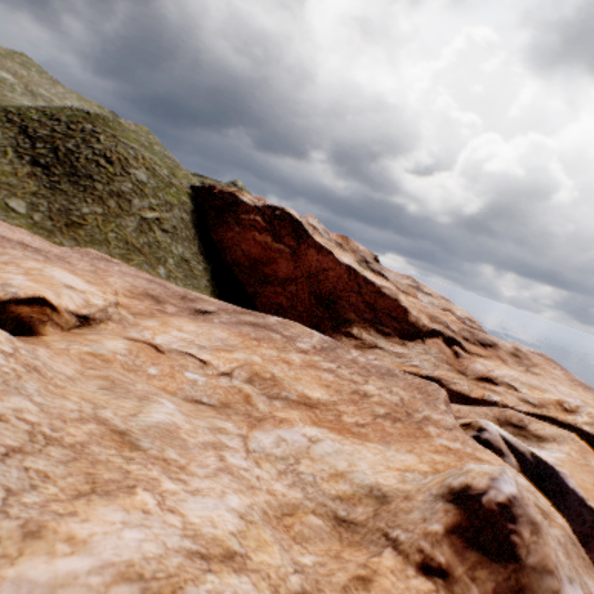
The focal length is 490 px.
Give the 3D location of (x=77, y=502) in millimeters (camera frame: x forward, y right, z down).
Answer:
(10224, -4598, 4374)

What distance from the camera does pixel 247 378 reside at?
2208 centimetres

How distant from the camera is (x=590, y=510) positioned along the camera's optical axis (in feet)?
61.6

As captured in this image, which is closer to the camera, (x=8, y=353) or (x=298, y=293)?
(x=8, y=353)

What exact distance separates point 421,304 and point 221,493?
47.9 meters

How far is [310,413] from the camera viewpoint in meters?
20.2

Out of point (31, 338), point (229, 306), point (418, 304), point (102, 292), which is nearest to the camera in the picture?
point (31, 338)

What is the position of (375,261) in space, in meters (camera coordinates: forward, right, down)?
(60.95, 9.82, -4.04)

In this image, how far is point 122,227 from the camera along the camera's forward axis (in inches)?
1467

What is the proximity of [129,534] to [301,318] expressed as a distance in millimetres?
30711

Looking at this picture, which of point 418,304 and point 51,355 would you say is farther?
point 418,304

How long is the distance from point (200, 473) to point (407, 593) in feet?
20.9

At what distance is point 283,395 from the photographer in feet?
70.2

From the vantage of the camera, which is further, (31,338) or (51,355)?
(31,338)

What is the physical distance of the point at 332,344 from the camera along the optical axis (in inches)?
1082

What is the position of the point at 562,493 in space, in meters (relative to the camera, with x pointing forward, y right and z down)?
(19.72, 11.44, 8.49)

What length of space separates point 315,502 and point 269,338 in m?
12.7

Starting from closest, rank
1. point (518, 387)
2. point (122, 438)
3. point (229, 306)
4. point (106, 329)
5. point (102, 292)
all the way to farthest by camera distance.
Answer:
point (122, 438) → point (106, 329) → point (102, 292) → point (229, 306) → point (518, 387)

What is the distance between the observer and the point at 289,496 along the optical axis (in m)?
14.6

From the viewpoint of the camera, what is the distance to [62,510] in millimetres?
9754

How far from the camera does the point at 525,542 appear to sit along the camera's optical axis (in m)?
12.7

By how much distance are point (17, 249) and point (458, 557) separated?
24.8 meters

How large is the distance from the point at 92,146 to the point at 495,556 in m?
41.2
